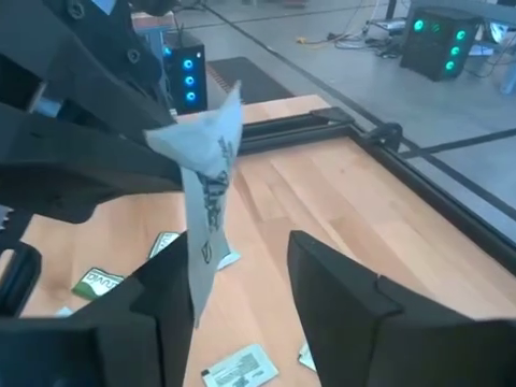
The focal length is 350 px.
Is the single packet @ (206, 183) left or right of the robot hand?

left

